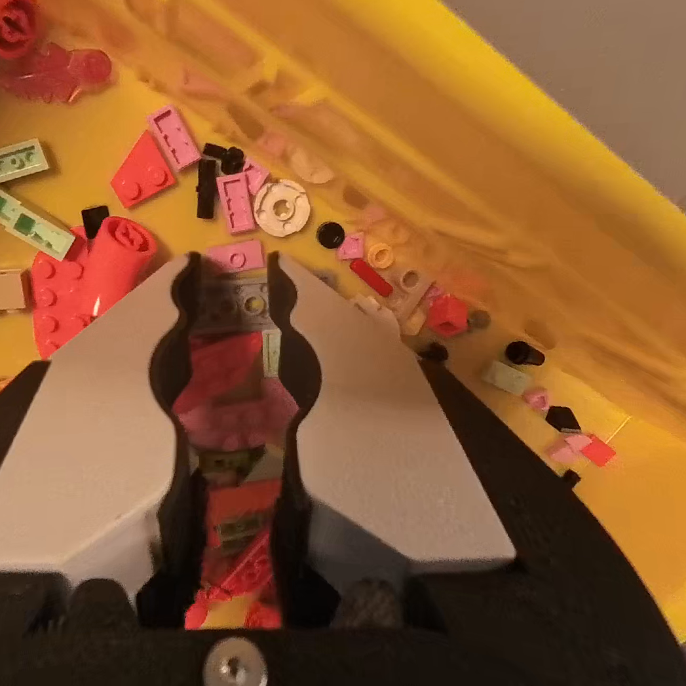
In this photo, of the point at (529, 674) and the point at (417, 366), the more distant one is the point at (417, 366).
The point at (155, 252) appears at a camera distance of 5.6 inches.
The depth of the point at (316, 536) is 2.9 inches.
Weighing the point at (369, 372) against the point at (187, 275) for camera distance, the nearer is the point at (369, 372).
